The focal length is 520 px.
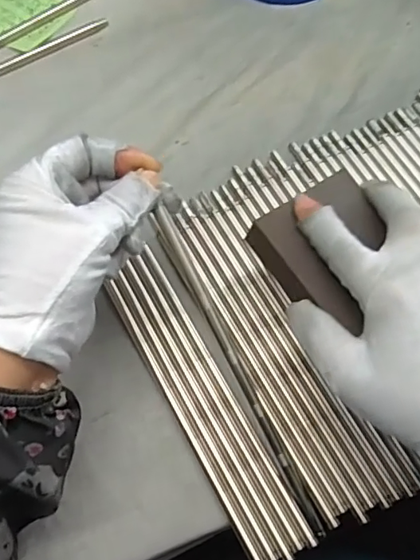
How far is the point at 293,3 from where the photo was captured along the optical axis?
0.45m

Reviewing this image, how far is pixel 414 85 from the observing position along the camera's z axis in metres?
0.40

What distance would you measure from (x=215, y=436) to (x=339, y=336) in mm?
116

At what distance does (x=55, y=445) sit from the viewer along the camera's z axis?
0.24 meters

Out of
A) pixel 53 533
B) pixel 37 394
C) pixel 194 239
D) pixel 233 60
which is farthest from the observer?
pixel 233 60

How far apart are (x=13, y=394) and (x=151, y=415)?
0.385 ft

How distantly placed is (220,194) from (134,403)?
158 millimetres

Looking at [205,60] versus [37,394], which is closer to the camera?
[37,394]

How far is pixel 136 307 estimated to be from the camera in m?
0.35

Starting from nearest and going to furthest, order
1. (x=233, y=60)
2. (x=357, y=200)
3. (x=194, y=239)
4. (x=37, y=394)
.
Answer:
(x=37, y=394)
(x=357, y=200)
(x=194, y=239)
(x=233, y=60)

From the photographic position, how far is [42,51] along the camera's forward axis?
1.441 ft

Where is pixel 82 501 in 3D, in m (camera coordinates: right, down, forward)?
(-0.076, 0.133, 0.320)

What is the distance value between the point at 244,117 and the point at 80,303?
0.23 m

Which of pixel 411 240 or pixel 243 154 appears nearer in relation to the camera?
pixel 411 240

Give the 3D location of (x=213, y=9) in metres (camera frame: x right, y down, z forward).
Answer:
(0.004, -0.233, 0.449)

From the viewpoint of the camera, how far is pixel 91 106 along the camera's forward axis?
0.42 metres

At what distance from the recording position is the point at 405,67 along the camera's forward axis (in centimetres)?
41.1

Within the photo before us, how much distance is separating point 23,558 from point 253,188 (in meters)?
0.28

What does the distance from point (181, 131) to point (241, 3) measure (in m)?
0.15

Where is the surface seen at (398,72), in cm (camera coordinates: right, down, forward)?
(15.3, -16.8, 40.9)

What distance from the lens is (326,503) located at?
301 millimetres

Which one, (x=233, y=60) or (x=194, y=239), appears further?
(x=233, y=60)

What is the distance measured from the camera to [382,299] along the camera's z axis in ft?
0.77
